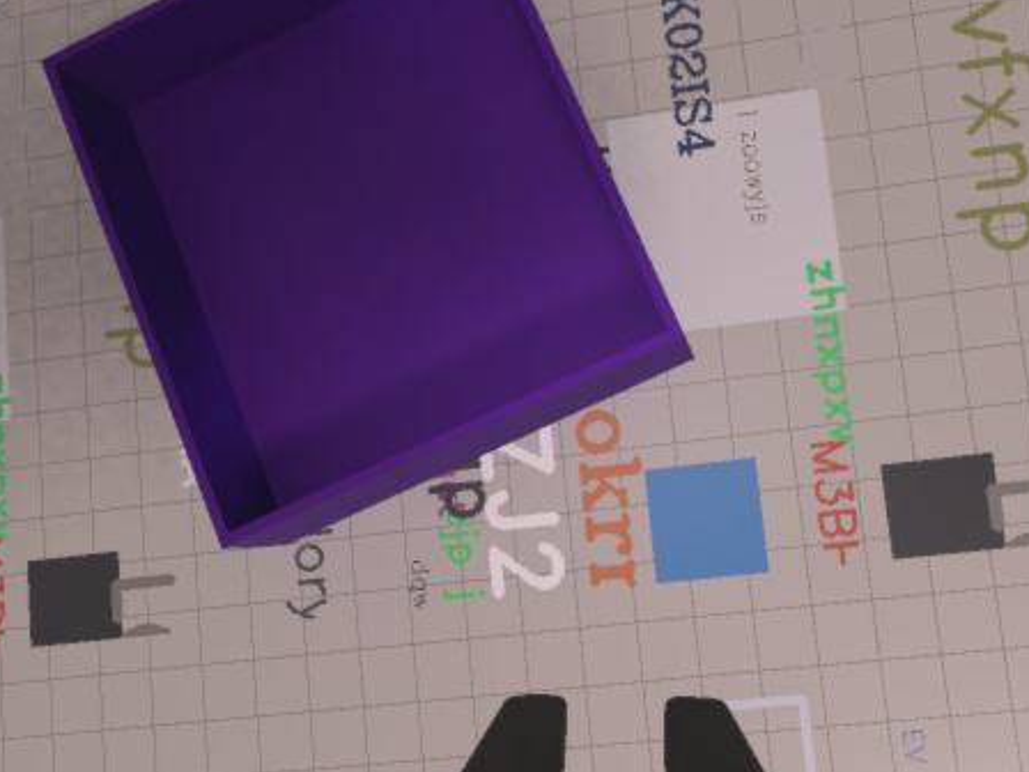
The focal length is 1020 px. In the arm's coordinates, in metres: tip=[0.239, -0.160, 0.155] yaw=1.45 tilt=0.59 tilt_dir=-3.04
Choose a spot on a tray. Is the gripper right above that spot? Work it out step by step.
Tray: pixel (359, 212)
Going straight down, the gripper lands at: (710, 596)
Gap right in the image ≈ -0.107 m
Gap up in the image ≈ 0.112 m
Image right, in the arm's axes = (cos(yaw), sin(yaw)) = (cos(1.45), sin(1.45)) = (0.121, 0.993)
Image up, in the arm's axes = (-sin(yaw), cos(yaw)) = (-0.993, 0.121)
Move = gap right × image right + gap up × image up = -0.107 × (0.121, 0.993) + 0.112 × (-0.993, 0.121) = (-0.124, -0.093) m
New position = tip + move = (0.239, -0.160) + (-0.124, -0.093) = (0.115, -0.253) m
Distance to move = √((-0.124)² + (-0.093)²) = 0.155 m
Lined up (within 0.02 m)? 0.155 ≥ 0.02, so no
